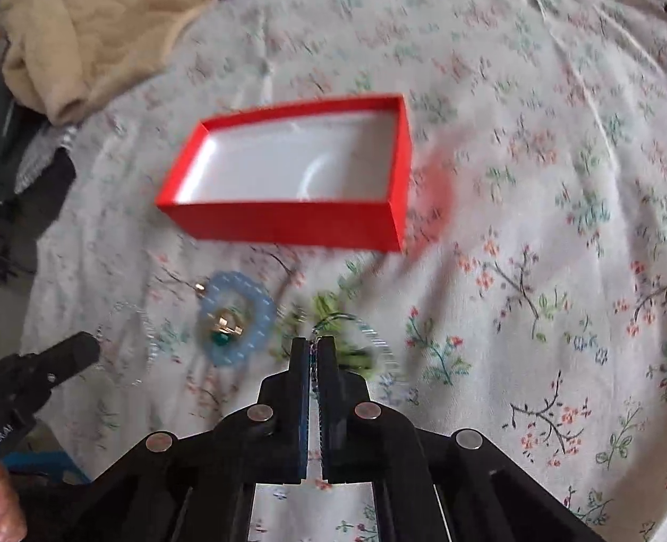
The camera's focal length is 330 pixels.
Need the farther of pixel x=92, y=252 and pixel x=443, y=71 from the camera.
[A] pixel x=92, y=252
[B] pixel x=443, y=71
A
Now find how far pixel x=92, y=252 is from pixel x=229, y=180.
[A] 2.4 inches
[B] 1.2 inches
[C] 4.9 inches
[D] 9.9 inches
D
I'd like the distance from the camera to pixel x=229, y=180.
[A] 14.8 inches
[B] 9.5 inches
B
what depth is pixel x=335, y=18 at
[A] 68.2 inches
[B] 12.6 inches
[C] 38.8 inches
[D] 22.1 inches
B
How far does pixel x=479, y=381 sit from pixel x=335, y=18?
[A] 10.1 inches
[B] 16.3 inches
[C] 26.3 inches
B
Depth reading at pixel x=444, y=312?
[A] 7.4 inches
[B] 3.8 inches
A
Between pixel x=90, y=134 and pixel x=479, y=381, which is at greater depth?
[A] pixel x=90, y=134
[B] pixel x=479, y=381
A
